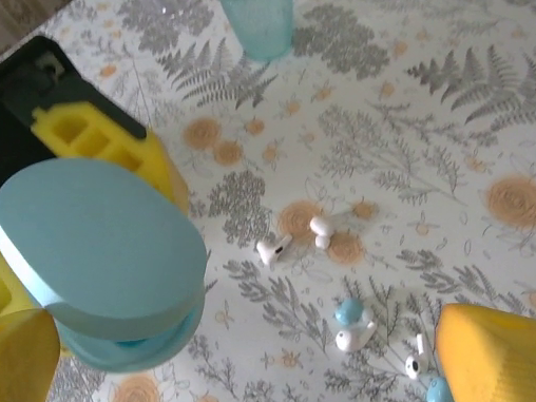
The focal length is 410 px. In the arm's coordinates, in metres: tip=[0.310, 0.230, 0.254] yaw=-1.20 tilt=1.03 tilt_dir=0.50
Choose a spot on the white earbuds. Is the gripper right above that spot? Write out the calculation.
White earbuds: at (271, 250)
Where the gripper would land: (317, 399)
Error right in the picture ≈ -0.024 m
Error up in the picture ≈ 0.108 m
Picture right, in the arm's axes = (cos(yaw), sin(yaw)) = (cos(-1.20), sin(-1.20)) = (0.362, -0.932)
Picture up, in the arm's axes = (-sin(yaw), cos(yaw)) = (0.932, 0.362)
Move = error right × picture right + error up × picture up = -0.024 × (0.362, -0.932) + 0.108 × (0.932, 0.362) = (0.092, 0.061) m
Target = tip + move = (0.310, 0.230) + (0.092, 0.061) = (0.402, 0.291) m
Length of the move = √(0.092² + 0.061²) = 0.110 m
Lined up (within 0.02 m)? 0.110 ≥ 0.02, so no
